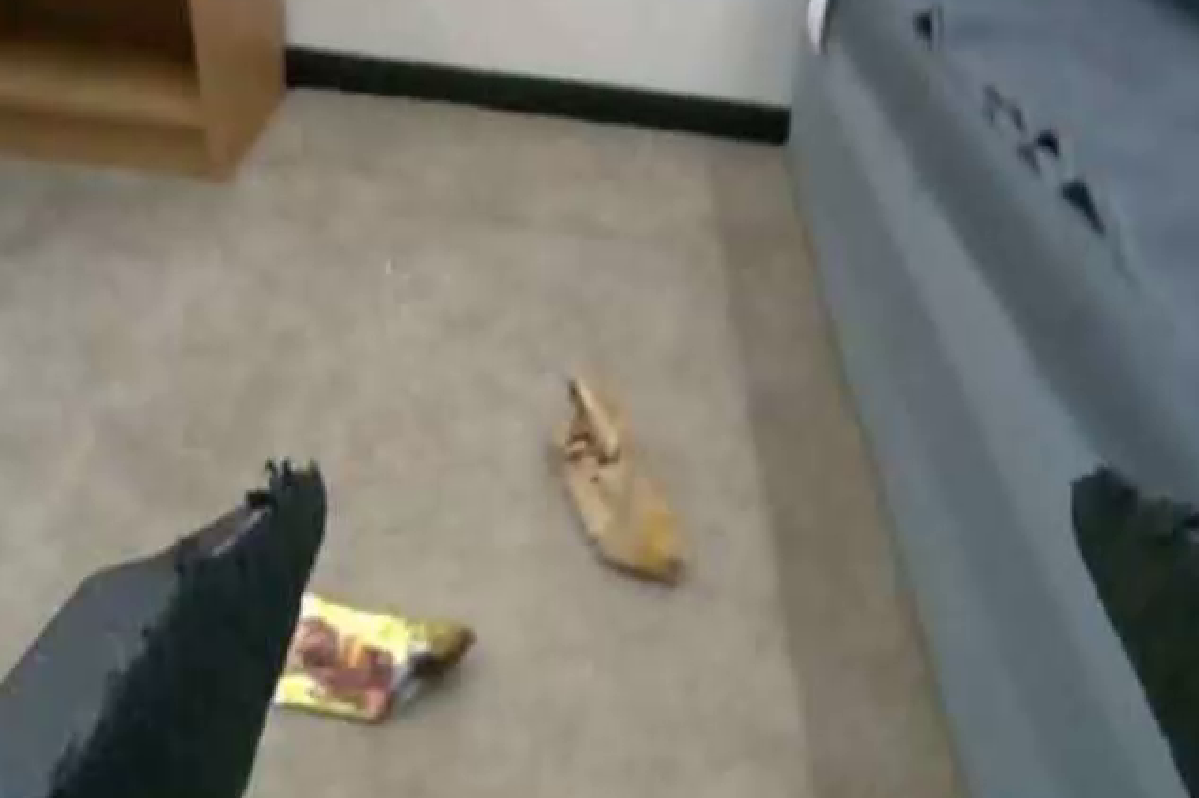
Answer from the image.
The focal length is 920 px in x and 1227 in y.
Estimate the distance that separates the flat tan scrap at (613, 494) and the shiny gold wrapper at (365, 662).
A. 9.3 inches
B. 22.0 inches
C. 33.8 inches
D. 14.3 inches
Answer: A
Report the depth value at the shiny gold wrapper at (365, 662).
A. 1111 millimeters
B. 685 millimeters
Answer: B
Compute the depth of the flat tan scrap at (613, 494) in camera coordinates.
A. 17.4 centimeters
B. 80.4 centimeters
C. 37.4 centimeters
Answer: B
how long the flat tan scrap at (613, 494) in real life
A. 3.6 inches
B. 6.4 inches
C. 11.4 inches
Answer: B
